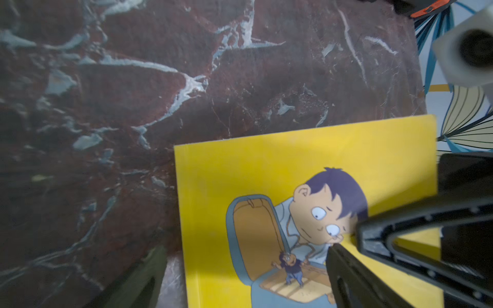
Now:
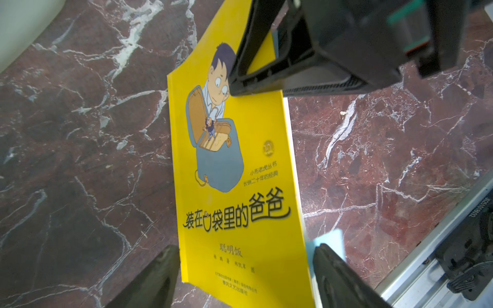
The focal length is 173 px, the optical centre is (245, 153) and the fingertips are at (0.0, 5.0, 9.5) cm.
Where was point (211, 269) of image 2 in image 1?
out of view
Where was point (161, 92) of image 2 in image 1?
[186, 78]
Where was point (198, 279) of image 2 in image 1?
out of view
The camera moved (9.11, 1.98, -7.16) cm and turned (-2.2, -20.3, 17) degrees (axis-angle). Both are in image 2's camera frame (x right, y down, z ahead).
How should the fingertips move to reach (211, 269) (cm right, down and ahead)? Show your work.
Match in image 1: out of view, so can't triangulate
Depth by eye ≈ 14.4 cm
Right of the camera ≈ -2.9 cm
Down from the camera ≈ 9.1 cm
From the fingertips = (right, down, depth) − fingertips = (-2.9, 9.1, 14.4) − (0.0, 5.0, 9.5) = (-2.9, 4.1, 4.9) cm
Between the fingers? no
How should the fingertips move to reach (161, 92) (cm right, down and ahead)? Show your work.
Match in image 1: (186, 78)
Lens distortion: small
Corrected for the turn = (186, 78) rotated by (2.2, 20.3, -17) degrees = (229, 87)
Parallax in x = 229 − 161 = 68 px
Pixels from centre = 229 − 245 = -16 px
Depth = (focal length × move right − pixels from centre × move ahead) ÷ parallax = (173 × 9.11 − (-16) × (-7.16)) ÷ 68 = (1576.03 − 114.56) ÷ 68 = 1461.47 ÷ 68 = 21.5 cm
Right of the camera ≈ -10.6 cm
Down from the camera ≈ -7.1 cm
From the fingertips = (right, down, depth) − fingertips = (-10.6, -7.1, 21.5) − (0.0, 5.0, 9.5) = (-10.6, -12.1, 12.0) cm
Between the fingers? no
